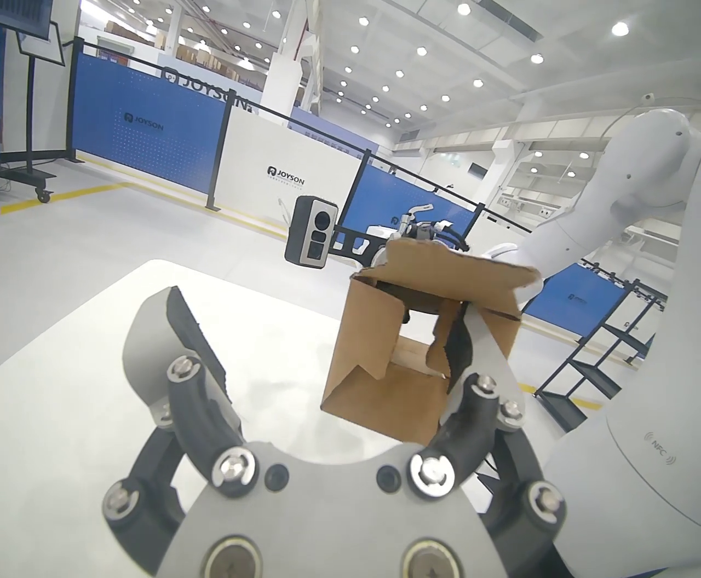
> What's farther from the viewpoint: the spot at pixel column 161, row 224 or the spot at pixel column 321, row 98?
the spot at pixel column 321, row 98
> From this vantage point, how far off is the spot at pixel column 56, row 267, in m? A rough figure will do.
1.2 m
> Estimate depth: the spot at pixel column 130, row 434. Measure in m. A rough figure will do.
0.3 m
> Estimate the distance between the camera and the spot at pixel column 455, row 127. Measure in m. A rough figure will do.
5.3 m
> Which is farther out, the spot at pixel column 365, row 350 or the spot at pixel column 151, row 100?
the spot at pixel column 151, row 100
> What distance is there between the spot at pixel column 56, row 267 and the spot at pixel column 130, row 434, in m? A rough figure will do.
1.6 m
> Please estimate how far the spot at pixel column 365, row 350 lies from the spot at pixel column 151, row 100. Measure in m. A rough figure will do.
3.4 m
